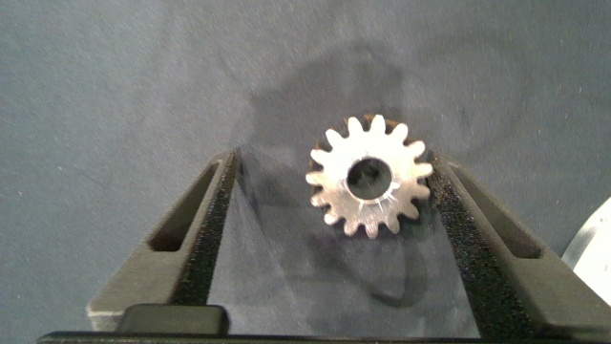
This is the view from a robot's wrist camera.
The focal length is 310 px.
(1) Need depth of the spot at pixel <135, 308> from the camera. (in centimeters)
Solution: I'd say 6.0 cm.
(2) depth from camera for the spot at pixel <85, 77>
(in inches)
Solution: That's 5.0 in.
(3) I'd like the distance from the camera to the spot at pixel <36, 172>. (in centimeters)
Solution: It's 13.6 cm away.
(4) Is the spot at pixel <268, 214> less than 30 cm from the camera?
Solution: yes
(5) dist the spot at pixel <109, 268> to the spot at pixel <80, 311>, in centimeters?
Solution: Just about 3.0 cm.
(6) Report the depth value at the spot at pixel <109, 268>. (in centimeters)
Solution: Roughly 14.4 cm.
